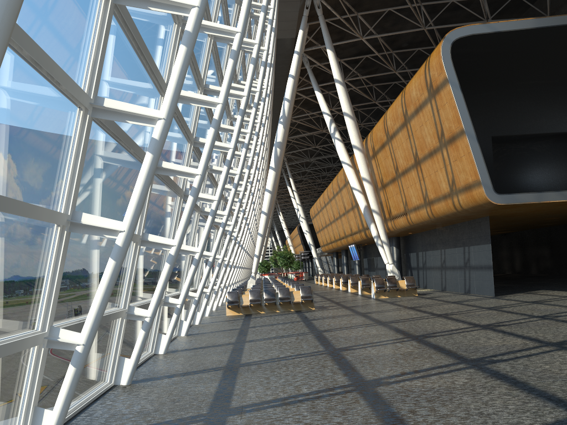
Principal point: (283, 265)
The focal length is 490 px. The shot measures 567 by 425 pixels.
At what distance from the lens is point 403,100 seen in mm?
18438

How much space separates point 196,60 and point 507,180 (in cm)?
1853

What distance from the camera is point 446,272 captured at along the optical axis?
901 inches

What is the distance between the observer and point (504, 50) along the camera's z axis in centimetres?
1613

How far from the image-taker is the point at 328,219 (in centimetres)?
4369

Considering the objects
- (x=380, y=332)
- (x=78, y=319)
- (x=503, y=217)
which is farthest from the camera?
(x=503, y=217)

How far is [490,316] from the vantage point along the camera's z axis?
492 inches

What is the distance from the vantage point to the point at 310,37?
97.9 feet

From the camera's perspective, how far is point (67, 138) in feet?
14.5

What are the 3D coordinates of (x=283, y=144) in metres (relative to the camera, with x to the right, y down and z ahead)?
(-0.01, -6.05, 24.32)

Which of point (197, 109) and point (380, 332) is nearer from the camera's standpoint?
point (197, 109)

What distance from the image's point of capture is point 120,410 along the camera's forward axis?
231 inches

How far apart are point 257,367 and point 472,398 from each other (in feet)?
11.6

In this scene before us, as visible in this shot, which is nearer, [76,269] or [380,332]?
[76,269]

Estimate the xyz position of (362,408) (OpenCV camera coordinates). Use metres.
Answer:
(0.86, 1.55, 5.30)

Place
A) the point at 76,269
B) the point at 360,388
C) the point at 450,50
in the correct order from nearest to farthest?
the point at 76,269
the point at 360,388
the point at 450,50

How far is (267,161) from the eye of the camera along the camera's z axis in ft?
104

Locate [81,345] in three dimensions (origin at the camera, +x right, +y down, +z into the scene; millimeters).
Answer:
(-1893, 750, 4567)

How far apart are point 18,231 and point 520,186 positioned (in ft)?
76.8

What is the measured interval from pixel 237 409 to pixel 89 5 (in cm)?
432

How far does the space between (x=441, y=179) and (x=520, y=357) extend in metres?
11.0

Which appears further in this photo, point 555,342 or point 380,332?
point 380,332

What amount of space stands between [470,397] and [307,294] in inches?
497
